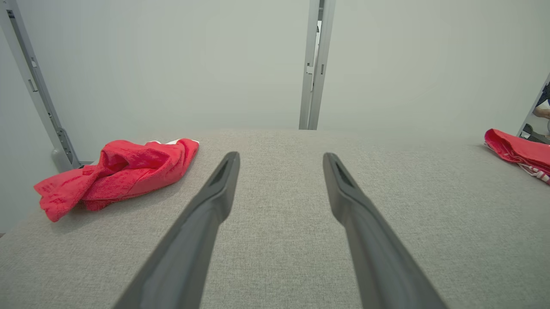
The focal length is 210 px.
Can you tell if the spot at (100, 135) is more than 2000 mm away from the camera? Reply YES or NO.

NO

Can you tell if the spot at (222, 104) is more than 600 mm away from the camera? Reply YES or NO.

YES

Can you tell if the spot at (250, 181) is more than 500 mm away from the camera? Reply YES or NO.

NO

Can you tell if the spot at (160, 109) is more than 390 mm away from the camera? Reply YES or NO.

YES

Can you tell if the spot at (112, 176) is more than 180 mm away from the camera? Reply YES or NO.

YES

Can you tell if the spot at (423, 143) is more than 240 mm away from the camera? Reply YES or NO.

YES

